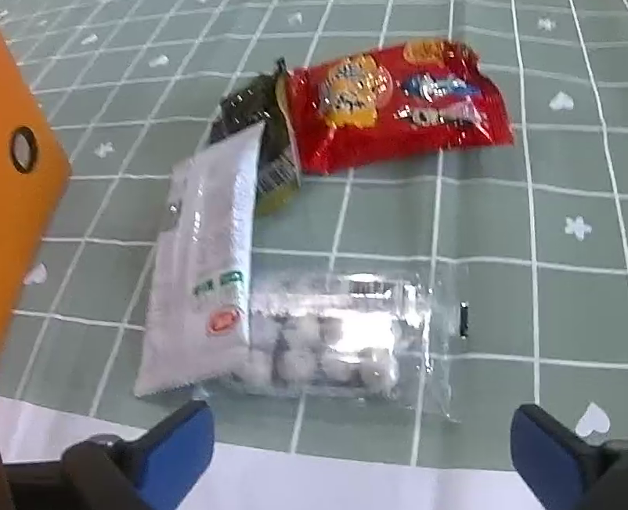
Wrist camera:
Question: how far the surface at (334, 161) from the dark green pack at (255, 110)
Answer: 2.0 in.

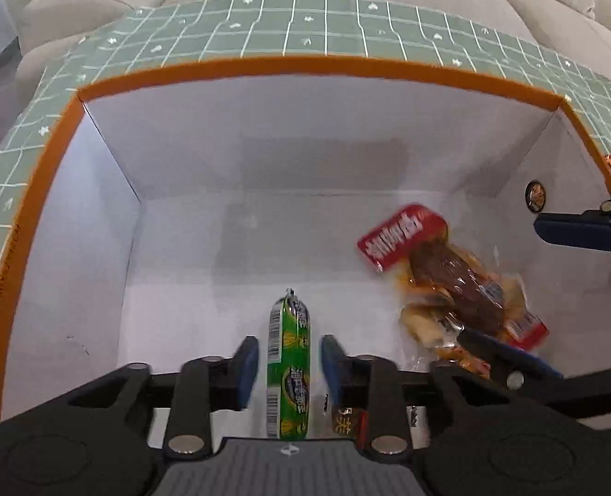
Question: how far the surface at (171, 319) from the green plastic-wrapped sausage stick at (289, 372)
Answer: 3.7 in.

